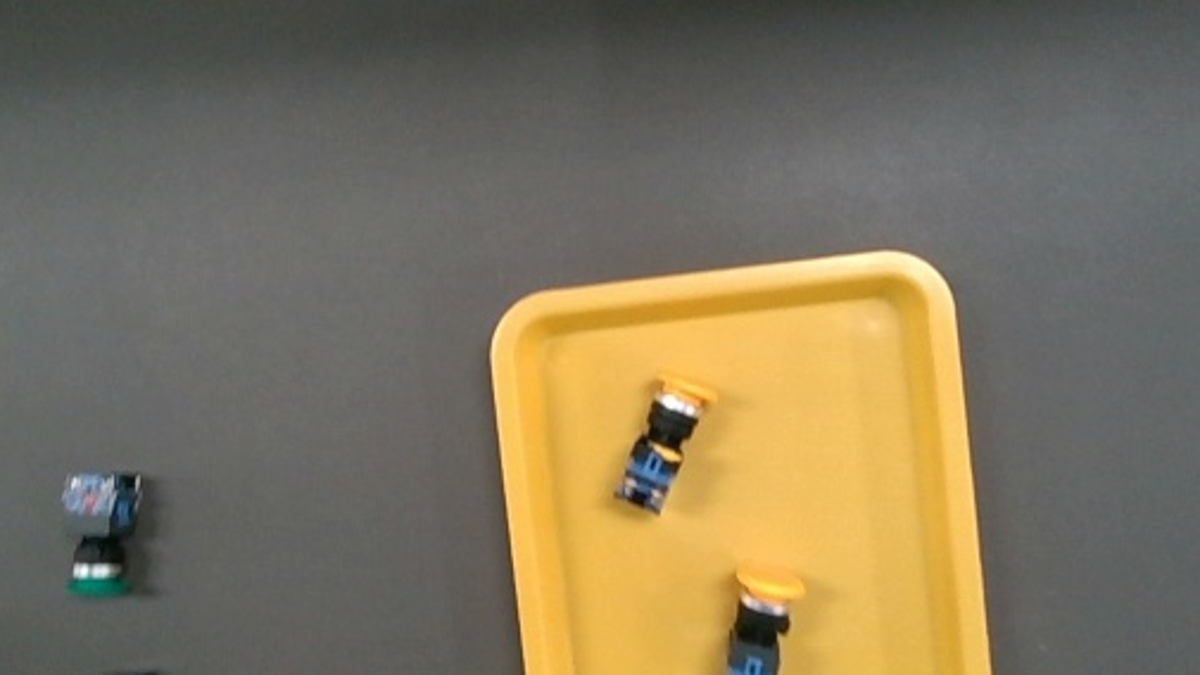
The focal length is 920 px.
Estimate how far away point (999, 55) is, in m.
0.531
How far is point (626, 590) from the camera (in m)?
0.567
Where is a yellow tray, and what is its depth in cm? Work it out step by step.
Location: (825, 469)
Opposite edges: (516, 579), (974, 534)
Apparent span = sqrt((974 - 516)**2 + (579 - 534)**2) = 460 px
Real span ~ 26.6 cm
Depth = focal length * real span / apparent span = 920 * 26.6 / 460 = 53.2 cm
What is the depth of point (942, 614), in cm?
53.9
